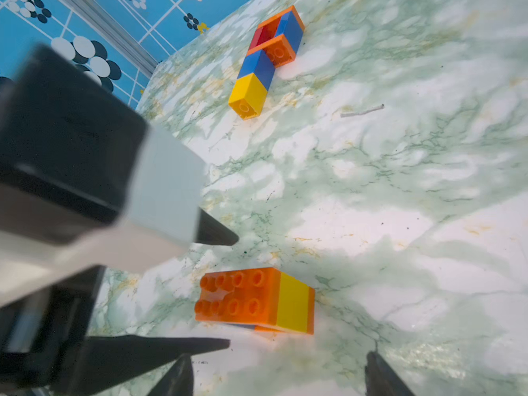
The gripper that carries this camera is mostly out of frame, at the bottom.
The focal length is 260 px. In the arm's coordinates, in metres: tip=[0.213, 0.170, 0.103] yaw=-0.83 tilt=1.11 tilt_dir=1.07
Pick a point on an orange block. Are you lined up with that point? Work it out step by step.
Orange block: pixel (261, 298)
Spot straight below the gripper: (365, 381)
Error right in the picture ≈ -0.038 m
Error up in the picture ≈ 0.039 m
Picture right, in the arm's axes = (cos(yaw), sin(yaw)) = (cos(-0.83), sin(-0.83)) = (0.675, -0.738)
Picture up, in the arm's axes = (-sin(yaw), cos(yaw)) = (0.738, 0.675)
Move = error right × picture right + error up × picture up = -0.038 × (0.675, -0.738) + 0.039 × (0.738, 0.675) = (0.003, 0.054) m
Target = tip + move = (0.213, 0.170) + (0.003, 0.054) = (0.216, 0.224) m
Length of the move = √(0.003² + 0.054²) = 0.054 m
Lined up (within 0.02 m)? 0.054 ≥ 0.02, so no
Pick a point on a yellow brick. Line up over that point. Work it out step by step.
Yellow brick: pixel (250, 92)
Spot straight below the gripper: (365, 381)
Error right in the picture ≈ -0.083 m
Error up in the picture ≈ 0.296 m
Picture right, in the arm's axes = (cos(yaw), sin(yaw)) = (cos(-0.83), sin(-0.83)) = (0.675, -0.738)
Picture up, in the arm's axes = (-sin(yaw), cos(yaw)) = (0.738, 0.675)
Move = error right × picture right + error up × picture up = -0.083 × (0.675, -0.738) + 0.296 × (0.738, 0.675) = (0.162, 0.261) m
Target = tip + move = (0.213, 0.170) + (0.162, 0.261) = (0.375, 0.431) m
Length of the move = √(0.162² + 0.261²) = 0.307 m
Lined up before the move (within 0.02 m)? 0.307 ≥ 0.02, so no
